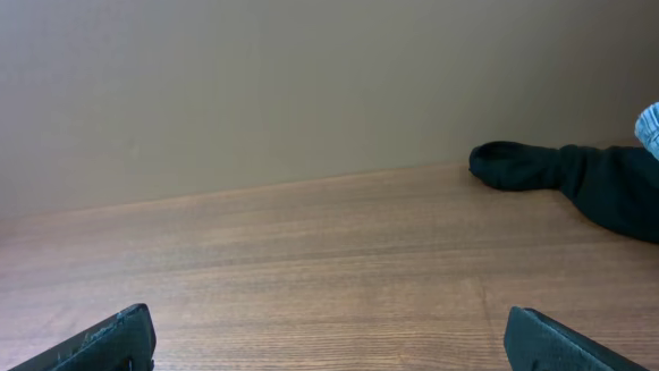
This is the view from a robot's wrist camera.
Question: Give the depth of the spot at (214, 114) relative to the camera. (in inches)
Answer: Approx. 24.2 in.

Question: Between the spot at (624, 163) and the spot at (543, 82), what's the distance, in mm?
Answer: Approx. 178 mm.

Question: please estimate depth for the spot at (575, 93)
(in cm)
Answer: Approx. 53.0 cm.

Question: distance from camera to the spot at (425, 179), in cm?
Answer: Approx. 56.3 cm.

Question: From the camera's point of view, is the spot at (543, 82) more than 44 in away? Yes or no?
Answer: No.

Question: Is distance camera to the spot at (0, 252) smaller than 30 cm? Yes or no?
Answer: No.

